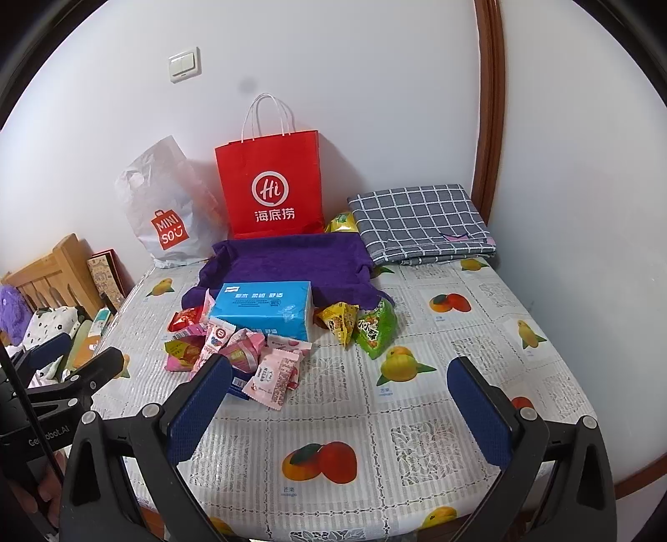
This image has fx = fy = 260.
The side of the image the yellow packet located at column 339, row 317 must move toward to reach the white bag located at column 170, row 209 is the left.
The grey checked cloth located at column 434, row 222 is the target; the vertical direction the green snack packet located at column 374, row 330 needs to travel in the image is up.
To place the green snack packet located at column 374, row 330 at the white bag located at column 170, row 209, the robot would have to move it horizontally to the left in the image.
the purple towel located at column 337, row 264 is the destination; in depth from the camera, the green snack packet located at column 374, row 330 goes farther
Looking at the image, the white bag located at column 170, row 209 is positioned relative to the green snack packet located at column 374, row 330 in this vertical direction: up.
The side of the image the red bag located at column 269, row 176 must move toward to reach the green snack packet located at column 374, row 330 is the right.
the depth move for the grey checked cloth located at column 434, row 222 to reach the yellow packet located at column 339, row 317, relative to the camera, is closer
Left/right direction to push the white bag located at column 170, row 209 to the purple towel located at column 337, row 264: right.
